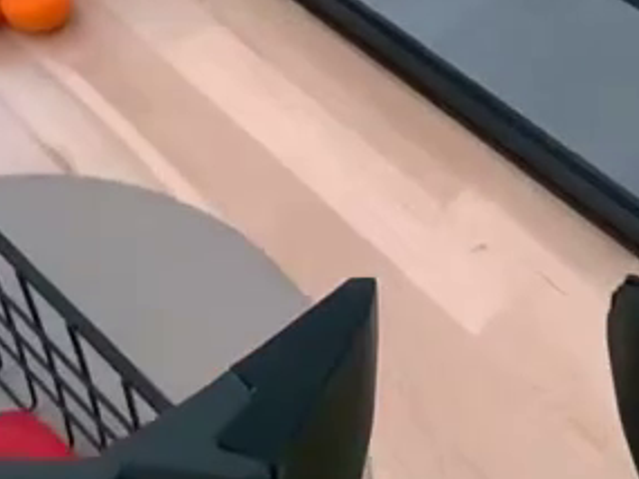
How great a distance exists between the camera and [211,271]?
1.318 feet

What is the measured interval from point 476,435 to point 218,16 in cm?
34.6

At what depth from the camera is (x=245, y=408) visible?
0.07 m

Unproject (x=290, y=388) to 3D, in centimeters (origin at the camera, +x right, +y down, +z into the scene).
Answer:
(-0.2, 1.5, 7.3)

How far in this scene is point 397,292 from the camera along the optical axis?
0.39m

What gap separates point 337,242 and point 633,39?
1.37 m

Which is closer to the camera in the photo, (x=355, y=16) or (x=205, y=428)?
(x=205, y=428)

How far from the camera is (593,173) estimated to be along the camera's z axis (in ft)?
1.32

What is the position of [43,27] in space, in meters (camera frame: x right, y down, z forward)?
(-0.186, -0.146, 0.515)

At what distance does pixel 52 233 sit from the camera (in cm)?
42.2

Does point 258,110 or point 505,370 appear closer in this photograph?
point 505,370

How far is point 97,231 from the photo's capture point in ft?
1.38

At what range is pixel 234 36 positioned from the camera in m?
0.51

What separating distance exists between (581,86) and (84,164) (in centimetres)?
124.0

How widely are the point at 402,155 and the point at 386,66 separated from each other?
78mm

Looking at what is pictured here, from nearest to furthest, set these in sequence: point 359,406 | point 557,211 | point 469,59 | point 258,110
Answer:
1. point 359,406
2. point 557,211
3. point 258,110
4. point 469,59

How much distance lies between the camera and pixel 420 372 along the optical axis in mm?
363

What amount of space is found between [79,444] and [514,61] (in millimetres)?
1342

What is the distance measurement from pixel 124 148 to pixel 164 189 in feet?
0.14

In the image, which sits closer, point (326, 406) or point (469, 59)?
point (326, 406)

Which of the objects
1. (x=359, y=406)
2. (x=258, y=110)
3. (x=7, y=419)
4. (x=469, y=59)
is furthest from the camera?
(x=469, y=59)

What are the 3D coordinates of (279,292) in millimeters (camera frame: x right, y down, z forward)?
(-19, 27, 392)

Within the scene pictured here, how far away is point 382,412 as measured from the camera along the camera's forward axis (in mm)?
353
